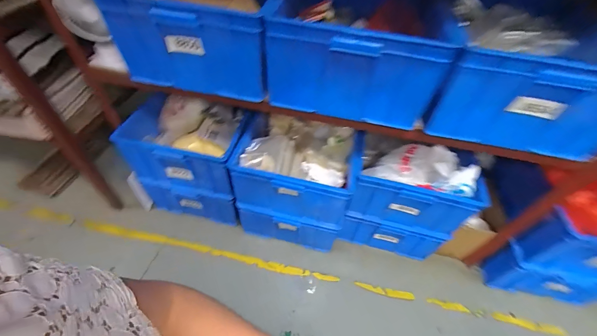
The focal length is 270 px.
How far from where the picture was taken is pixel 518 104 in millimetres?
600

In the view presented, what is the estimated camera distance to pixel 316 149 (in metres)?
1.096

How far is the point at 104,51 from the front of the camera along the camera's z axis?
81.3cm

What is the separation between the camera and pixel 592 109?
0.572 meters

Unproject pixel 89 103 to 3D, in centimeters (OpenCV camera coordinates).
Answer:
(-76.5, -23.8, 98.6)

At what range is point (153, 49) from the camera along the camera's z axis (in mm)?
726

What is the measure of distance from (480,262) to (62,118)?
1629 millimetres

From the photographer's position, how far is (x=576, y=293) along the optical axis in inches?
39.53

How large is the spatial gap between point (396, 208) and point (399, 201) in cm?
4.0

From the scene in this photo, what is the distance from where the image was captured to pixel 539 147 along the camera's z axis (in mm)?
676

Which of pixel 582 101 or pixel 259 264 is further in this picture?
pixel 259 264

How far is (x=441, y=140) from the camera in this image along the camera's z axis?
0.756 metres

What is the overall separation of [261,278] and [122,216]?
721 millimetres

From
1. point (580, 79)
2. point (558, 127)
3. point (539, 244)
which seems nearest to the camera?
point (580, 79)

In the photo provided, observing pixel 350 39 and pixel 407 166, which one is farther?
pixel 407 166

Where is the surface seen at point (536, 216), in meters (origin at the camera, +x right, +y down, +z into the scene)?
(0.785, 0.160, 0.887)

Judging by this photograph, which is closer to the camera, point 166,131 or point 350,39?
point 350,39

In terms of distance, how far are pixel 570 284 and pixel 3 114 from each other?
194.3 centimetres

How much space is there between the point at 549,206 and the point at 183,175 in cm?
123.5

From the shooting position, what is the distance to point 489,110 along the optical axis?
62.9 centimetres

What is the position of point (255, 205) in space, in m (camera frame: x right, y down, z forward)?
(-0.160, 0.139, 1.007)

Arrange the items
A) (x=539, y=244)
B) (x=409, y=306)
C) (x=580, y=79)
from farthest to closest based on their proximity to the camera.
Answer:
(x=409, y=306)
(x=539, y=244)
(x=580, y=79)

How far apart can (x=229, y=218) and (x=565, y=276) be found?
1240 millimetres
